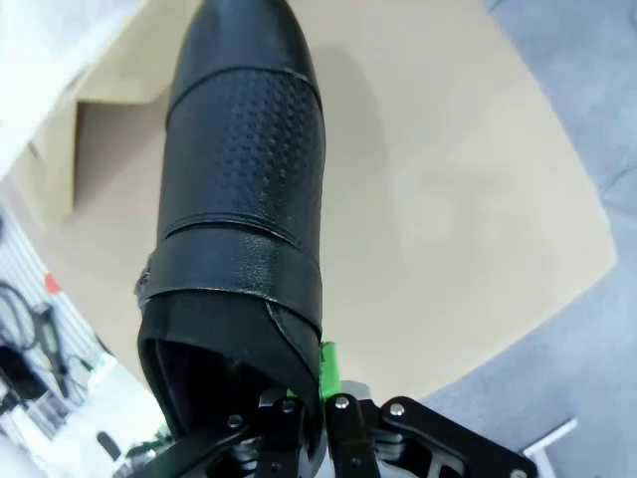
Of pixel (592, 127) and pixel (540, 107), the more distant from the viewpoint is pixel (592, 127).
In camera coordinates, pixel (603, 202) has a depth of 106.3 centimetres.
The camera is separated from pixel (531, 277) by 32.2 centimetres.
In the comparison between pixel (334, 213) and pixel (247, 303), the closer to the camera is pixel (247, 303).
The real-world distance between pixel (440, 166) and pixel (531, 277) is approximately 14.9 centimetres.
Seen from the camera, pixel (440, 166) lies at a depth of 30.5 centimetres.
